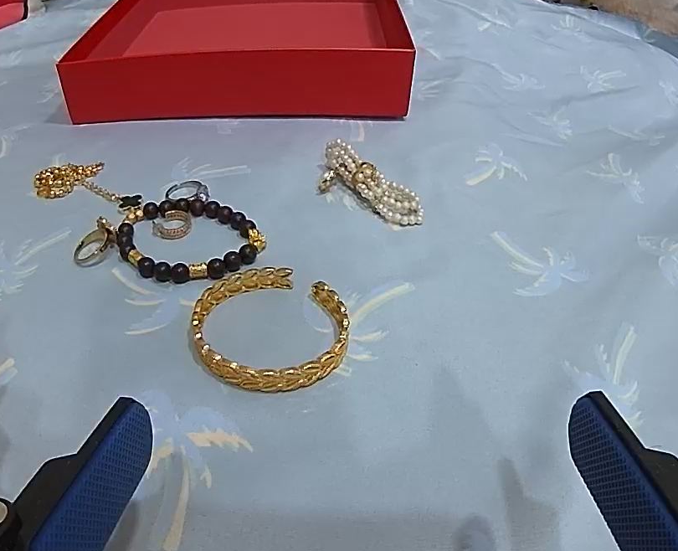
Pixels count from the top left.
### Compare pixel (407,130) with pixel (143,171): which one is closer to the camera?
Of pixel (407,130) and pixel (143,171), the shallower in depth is pixel (143,171).

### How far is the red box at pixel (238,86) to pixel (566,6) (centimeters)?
Measured point to point, the red box at pixel (238,86) and pixel (566,6) are 43.4 cm apart.

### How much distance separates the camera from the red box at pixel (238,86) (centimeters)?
The distance from the camera to the red box at pixel (238,86) is 31.3 cm.

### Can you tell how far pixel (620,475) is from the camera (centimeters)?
Pixel (620,475) is at a depth of 8.4 cm.

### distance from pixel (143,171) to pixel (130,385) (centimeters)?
A straight line from pixel (143,171) to pixel (130,385) would be 14.9 cm long.

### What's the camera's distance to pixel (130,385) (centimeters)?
From where the picture was taken, pixel (130,385) is about 17.0 cm away.

